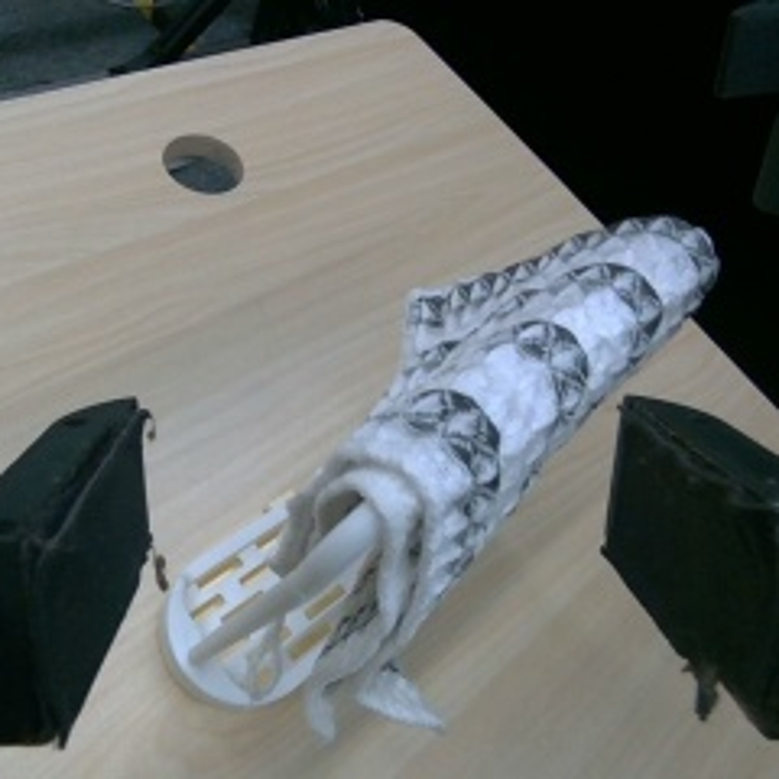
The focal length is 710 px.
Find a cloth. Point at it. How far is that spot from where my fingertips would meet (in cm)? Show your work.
Where the fingertips would meet: pixel (384, 436), depth ≈ 11.4 cm
Cloth: pixel (527, 339), depth ≈ 16.2 cm
Forward = object depth − fingertip depth = 16.2 − 11.4 = 4.8 cm
Right of the fingertips ≈ 3.7 cm
Down from the fingertips ≈ -1.9 cm
Distance = √(forward² + right² + down²) = √(4.8² + 3.7² + (-1.9)²) = 6.4 cm
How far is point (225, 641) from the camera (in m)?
0.219
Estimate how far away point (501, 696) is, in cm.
32.5
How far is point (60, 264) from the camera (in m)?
0.364
